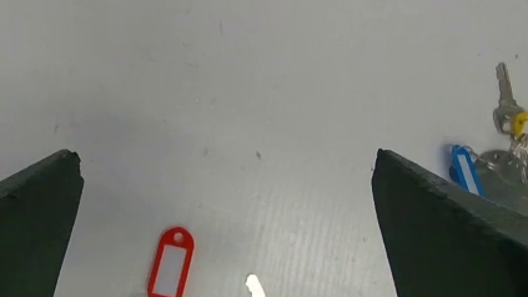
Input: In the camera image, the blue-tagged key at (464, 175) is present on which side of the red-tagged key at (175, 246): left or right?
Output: right
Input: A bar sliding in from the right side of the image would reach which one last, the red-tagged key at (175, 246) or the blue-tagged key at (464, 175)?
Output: the red-tagged key
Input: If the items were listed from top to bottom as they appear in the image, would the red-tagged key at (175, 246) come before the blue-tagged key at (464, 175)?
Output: no
